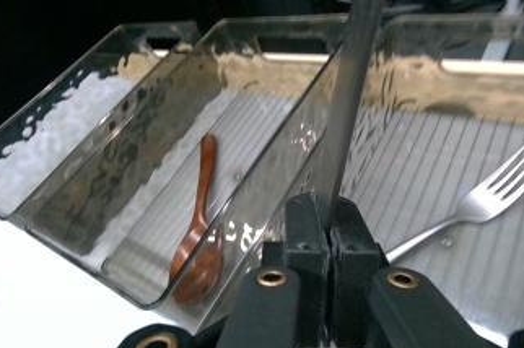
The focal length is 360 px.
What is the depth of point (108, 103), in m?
0.465
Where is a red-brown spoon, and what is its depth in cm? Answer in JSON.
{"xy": [202, 244], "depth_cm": 19.1}
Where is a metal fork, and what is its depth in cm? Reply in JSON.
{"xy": [498, 195], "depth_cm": 23.3}
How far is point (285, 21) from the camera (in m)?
0.320
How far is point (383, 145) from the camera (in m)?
0.291
